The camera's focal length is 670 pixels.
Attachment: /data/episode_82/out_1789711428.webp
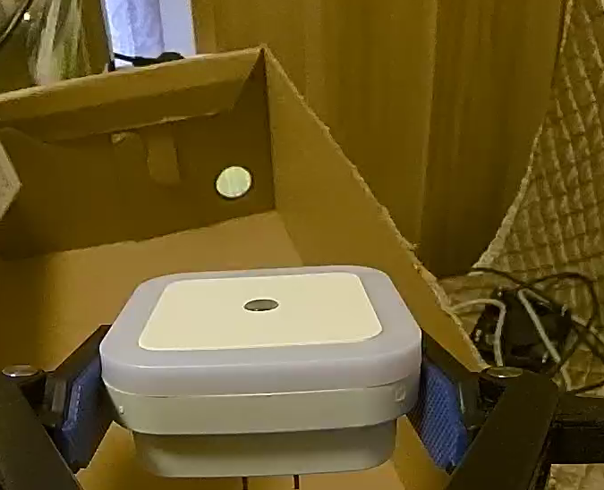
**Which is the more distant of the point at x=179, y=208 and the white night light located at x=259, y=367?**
the point at x=179, y=208

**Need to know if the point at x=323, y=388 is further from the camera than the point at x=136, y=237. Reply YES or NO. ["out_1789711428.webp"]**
NO

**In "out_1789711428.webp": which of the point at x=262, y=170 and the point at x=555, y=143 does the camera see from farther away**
the point at x=555, y=143

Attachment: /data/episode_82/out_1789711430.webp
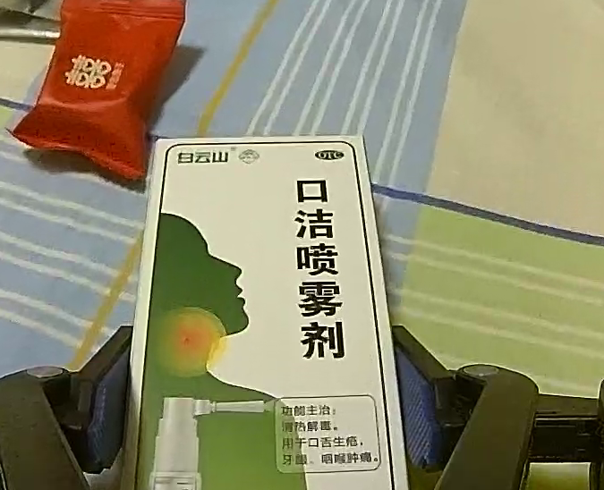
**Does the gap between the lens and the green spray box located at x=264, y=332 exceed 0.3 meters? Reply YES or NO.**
NO

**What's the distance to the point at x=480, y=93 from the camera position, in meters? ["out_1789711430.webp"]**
0.228 meters

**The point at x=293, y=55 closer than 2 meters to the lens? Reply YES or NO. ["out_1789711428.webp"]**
YES

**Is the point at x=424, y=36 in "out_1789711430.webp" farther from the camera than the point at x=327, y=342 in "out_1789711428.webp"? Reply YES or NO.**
YES

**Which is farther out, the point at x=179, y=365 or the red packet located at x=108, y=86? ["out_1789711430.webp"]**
the red packet located at x=108, y=86

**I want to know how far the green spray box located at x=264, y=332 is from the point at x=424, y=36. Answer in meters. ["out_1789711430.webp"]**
0.161 meters

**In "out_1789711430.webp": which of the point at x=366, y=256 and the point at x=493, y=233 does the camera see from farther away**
the point at x=493, y=233

